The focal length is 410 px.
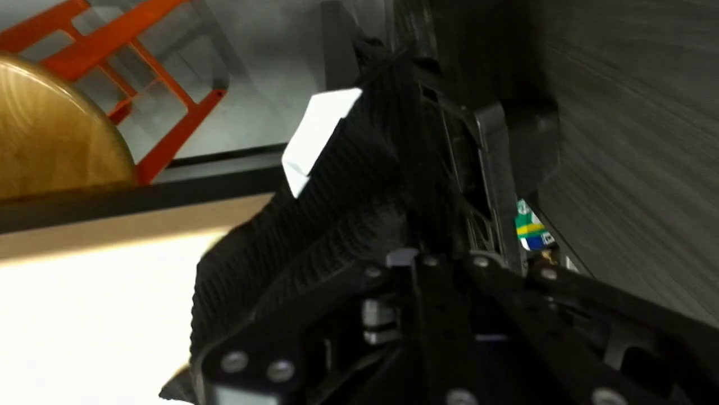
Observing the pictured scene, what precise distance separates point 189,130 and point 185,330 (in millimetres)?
792

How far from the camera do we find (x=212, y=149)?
138.3cm

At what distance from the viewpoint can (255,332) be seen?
94 millimetres

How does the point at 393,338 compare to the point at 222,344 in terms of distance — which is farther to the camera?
the point at 393,338

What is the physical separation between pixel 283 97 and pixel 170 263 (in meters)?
1.112

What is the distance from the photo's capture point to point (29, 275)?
0.278 metres

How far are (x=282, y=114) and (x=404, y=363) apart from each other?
1333 millimetres

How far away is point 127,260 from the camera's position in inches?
11.09

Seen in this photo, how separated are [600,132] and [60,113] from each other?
67.1 cm

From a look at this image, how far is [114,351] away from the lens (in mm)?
332

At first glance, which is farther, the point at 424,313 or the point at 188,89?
the point at 188,89

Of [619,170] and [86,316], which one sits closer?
[86,316]

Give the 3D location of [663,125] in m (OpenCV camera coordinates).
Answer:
(0.270, -0.069, 0.367)

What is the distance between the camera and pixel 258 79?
129.0 centimetres

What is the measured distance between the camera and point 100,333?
0.318 metres

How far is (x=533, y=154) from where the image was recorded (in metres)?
0.578

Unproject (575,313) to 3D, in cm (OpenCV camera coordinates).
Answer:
(5.8, 3.0, 11.1)
